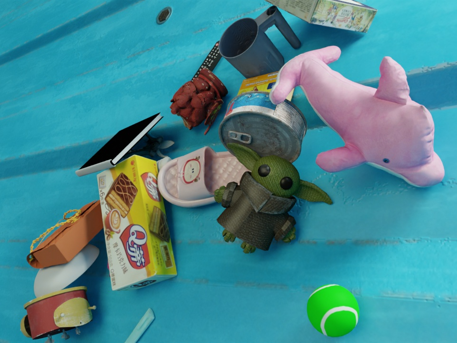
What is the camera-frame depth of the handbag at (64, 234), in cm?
89.3
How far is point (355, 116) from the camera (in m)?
0.52
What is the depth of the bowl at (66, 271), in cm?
88.7
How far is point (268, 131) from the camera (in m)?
0.66
